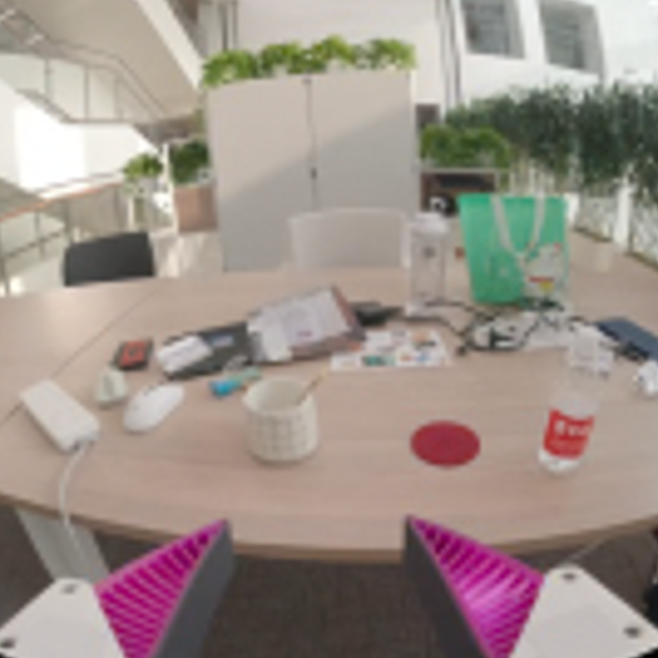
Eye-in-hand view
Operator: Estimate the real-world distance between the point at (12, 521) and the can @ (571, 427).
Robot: 78.6 in
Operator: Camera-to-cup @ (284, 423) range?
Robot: 19.0 in
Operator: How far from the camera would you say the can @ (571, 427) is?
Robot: 16.1 in
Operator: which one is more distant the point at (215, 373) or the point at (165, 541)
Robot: the point at (215, 373)
